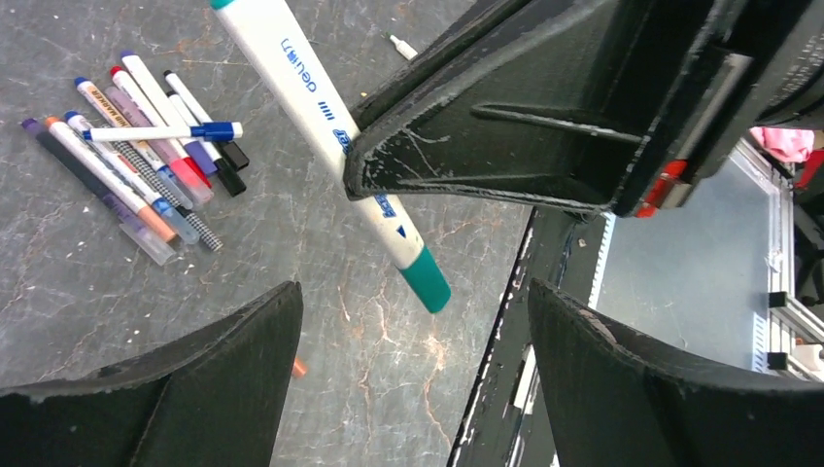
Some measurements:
Between the white pen near (61, 130) and the teal cap near (422, 274), which lies closer to the gripper fingers?
=> The teal cap.
